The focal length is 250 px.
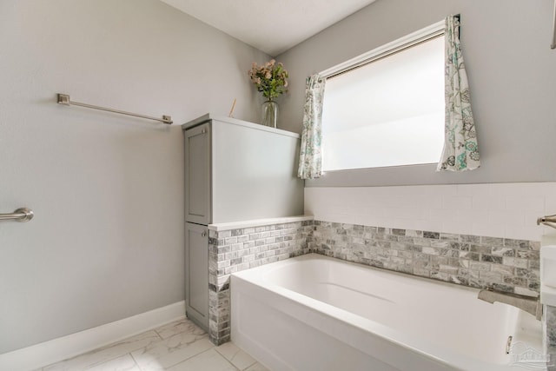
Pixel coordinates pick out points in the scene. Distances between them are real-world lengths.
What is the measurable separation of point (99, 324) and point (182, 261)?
656 millimetres

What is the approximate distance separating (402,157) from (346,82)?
90cm

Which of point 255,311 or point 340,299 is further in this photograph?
point 340,299

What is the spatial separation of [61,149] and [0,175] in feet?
1.02

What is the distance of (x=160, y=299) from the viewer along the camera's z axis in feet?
6.51

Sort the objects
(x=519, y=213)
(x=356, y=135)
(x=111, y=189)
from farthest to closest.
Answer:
(x=356, y=135)
(x=111, y=189)
(x=519, y=213)

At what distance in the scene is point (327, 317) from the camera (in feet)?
3.80

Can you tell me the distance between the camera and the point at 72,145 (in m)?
1.61

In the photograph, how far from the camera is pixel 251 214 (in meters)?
2.05

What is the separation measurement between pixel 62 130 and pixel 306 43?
2.21m

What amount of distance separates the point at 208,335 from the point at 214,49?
2453 mm

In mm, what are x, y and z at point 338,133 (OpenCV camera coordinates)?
(569, -491, 2314)

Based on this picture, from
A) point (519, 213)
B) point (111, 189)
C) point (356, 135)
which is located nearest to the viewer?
point (519, 213)

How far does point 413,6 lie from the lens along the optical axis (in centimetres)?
177

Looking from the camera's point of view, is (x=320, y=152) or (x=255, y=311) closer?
(x=255, y=311)

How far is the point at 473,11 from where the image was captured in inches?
60.0

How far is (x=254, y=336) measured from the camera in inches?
61.6

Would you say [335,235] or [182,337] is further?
[335,235]

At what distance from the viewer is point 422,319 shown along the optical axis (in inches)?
60.9

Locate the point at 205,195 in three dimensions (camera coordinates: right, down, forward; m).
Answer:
(-0.55, 0.07, 1.87)

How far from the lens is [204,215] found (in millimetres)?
1874

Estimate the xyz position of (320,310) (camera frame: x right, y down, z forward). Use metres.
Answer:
(0.21, 0.61, 1.19)

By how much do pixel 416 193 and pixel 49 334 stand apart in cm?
256
